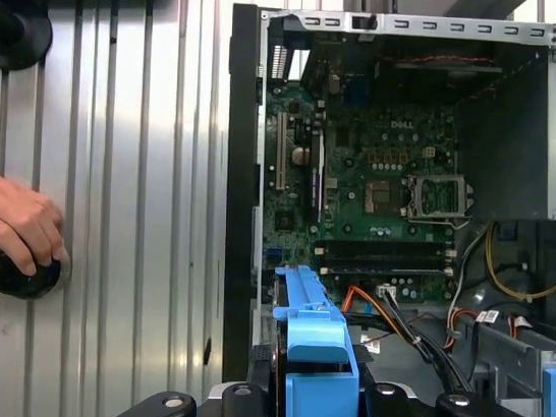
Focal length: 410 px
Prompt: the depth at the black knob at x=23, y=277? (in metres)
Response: Roughly 0.404 m.

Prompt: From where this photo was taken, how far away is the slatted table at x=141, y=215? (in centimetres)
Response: Roughly 46.5 cm.

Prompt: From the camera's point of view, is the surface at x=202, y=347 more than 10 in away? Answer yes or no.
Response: Yes.

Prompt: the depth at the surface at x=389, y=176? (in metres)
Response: Roughly 0.459 m.

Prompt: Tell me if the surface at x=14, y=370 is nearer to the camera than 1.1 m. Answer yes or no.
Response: Yes.

